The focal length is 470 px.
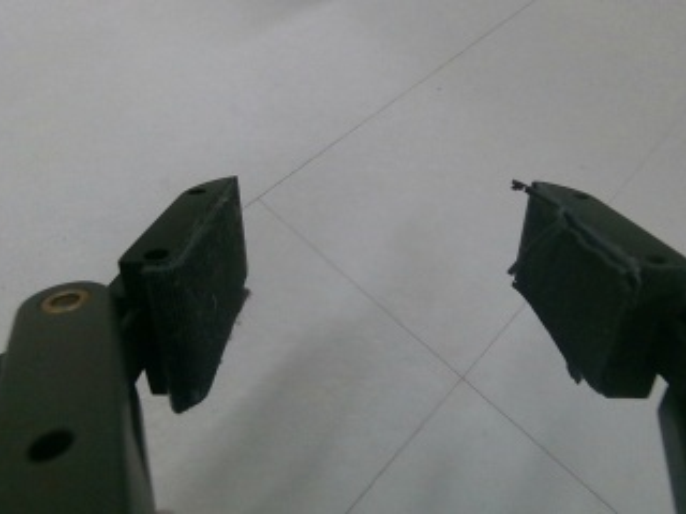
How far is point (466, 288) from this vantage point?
151 mm

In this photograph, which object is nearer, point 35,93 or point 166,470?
point 166,470

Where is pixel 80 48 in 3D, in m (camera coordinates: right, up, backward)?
(-0.118, 0.094, -0.211)

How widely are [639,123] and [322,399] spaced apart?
17.3cm

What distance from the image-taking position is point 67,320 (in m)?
0.072

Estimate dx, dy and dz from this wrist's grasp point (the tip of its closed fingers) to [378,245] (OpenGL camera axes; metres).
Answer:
(0.005, -0.001, -0.052)

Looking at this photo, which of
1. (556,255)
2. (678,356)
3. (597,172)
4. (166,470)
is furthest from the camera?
(597,172)

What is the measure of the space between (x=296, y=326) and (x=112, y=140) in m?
0.108

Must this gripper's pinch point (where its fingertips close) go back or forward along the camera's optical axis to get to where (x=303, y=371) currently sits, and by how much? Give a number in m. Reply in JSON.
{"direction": "forward", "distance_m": 0.029}

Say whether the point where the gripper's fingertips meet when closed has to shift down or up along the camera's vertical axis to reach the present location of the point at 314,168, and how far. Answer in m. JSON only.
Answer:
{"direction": "up", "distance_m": 0.029}

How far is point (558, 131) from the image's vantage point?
0.618 feet

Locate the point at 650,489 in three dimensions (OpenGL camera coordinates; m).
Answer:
(0.082, -0.062, -0.121)

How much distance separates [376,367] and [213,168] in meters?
0.096

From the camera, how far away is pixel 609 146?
0.606 ft

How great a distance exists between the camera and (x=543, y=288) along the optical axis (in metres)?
0.099

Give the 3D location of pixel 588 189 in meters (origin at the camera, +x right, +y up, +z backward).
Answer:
(0.093, 0.026, -0.173)

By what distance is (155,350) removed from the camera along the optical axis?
8.3cm

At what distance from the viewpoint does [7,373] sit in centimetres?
6.2

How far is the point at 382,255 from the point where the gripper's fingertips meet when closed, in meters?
0.050

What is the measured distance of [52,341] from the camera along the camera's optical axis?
0.222 ft

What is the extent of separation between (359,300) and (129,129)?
11.6 centimetres

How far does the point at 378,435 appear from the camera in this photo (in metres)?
0.127

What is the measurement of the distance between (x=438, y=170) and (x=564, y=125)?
6.1 centimetres

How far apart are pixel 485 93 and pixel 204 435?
0.172 m

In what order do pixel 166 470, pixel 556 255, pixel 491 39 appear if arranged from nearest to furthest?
1. pixel 556 255
2. pixel 166 470
3. pixel 491 39

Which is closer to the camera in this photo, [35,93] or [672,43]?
[35,93]

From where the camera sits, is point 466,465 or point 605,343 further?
point 466,465
